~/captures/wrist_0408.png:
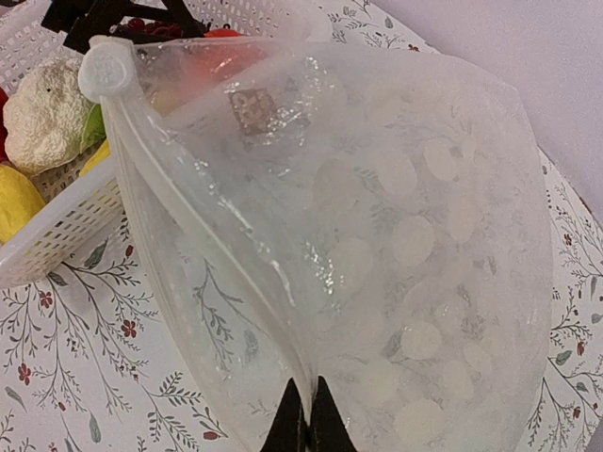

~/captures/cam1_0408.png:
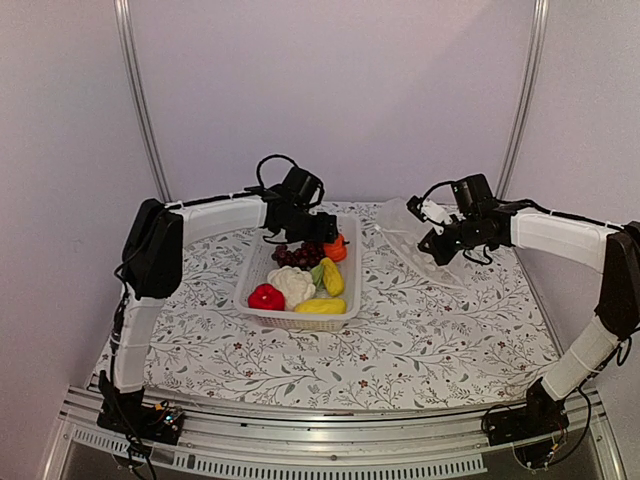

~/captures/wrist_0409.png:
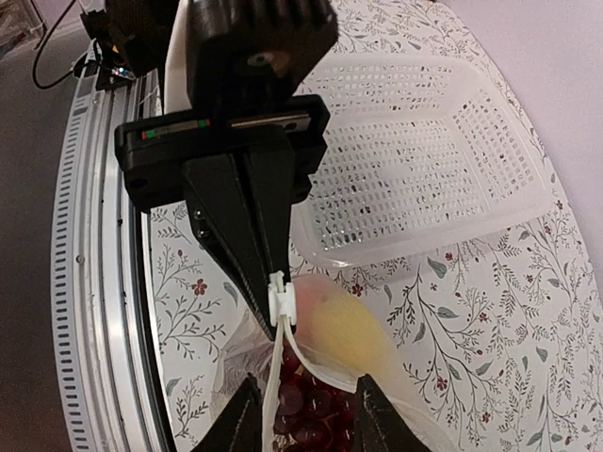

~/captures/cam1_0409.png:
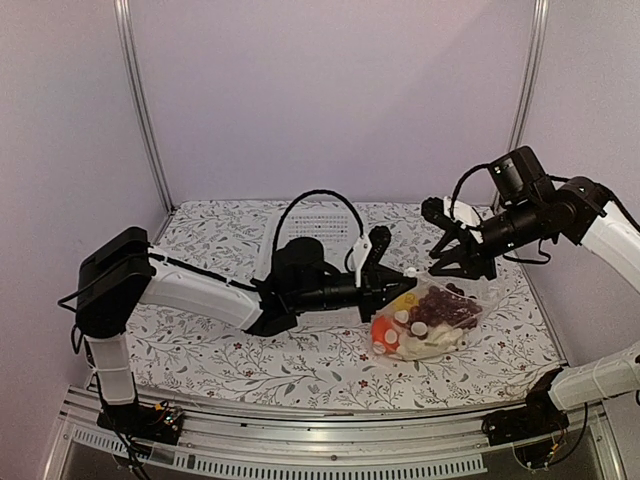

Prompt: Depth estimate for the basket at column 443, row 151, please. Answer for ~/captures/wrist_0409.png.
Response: Roughly 459 millimetres

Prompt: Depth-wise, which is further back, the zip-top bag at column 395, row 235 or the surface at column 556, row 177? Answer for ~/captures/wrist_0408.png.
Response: The surface at column 556, row 177

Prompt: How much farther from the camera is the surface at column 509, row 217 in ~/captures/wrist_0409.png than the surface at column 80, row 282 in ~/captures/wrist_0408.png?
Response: 92 millimetres

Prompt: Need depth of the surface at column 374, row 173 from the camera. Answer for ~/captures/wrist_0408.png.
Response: Roughly 267 millimetres

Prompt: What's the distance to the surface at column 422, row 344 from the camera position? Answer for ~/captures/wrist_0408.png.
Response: Roughly 232 millimetres

